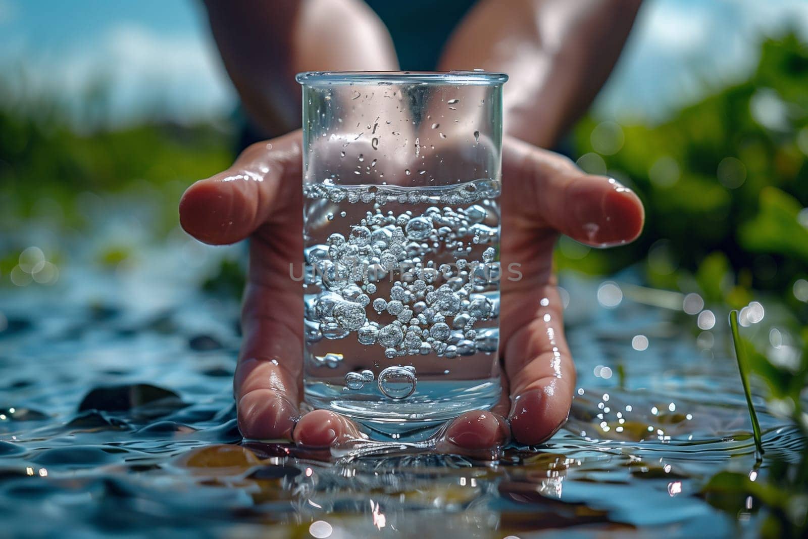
Question: How much length does the glass rim have in mm?
Answer: 75

Question: Sanity check: how long is the clear glass of water at (401, 246) really in mm?
Answer: 131

Question: How far away does the clear glass of water at (401, 246) sit from the point where this was shot in mm?
Answer: 452

Question: The glass base, length end to end in mm?
Answer: 69

Question: check: width of the clear glass of water at (401, 246) < 90 mm? Write 1 for yes and 0 for no.
Answer: 1

